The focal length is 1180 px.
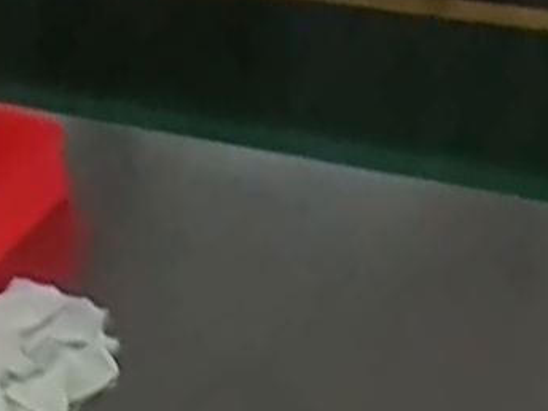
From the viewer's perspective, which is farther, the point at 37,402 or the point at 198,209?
the point at 198,209

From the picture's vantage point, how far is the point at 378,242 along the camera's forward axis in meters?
1.054

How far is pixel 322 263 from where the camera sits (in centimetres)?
104.0

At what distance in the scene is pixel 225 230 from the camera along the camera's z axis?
93.5cm

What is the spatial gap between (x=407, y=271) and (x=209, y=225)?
0.216 meters

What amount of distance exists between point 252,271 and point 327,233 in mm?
106

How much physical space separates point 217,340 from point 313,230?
141 mm

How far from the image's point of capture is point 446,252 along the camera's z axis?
1.057m

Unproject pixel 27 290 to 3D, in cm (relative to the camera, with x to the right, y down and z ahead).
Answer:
(-16.8, 5.8, 80.2)

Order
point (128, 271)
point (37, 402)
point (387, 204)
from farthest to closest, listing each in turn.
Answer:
point (387, 204) → point (128, 271) → point (37, 402)

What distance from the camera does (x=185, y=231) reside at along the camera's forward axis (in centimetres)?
92.7

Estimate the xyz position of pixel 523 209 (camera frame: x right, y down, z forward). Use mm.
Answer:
(226, 4, 1074)

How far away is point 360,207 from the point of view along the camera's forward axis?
104.3 centimetres

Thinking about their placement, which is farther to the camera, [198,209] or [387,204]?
[387,204]

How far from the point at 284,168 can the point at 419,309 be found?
0.190 meters

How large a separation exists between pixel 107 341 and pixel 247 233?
0.188 m

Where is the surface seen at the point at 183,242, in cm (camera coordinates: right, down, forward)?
(-7.0, 2.9, 92.1)

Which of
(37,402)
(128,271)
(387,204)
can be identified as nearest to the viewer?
(37,402)

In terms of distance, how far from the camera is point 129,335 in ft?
2.979

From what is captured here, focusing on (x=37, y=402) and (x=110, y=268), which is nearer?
(x=37, y=402)

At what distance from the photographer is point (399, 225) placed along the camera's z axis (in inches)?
41.32

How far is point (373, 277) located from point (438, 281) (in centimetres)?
6.3

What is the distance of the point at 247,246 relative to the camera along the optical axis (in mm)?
947
